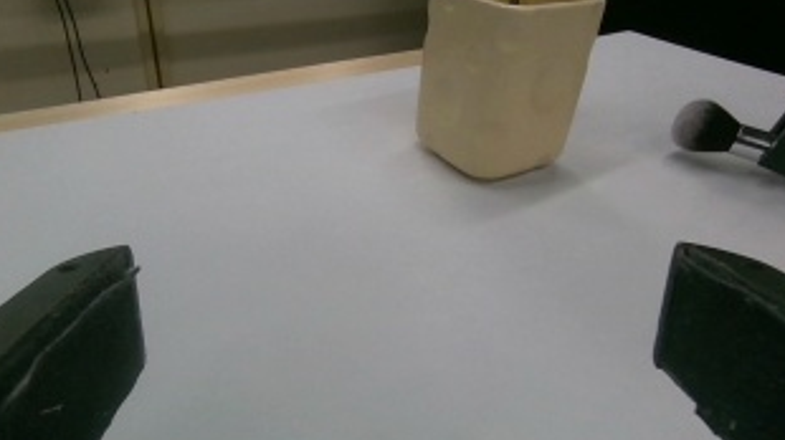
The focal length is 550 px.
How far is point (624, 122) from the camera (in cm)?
43.9
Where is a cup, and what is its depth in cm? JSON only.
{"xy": [507, 72], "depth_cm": 30.3}
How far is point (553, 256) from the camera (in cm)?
28.8
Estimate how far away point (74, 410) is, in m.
0.071
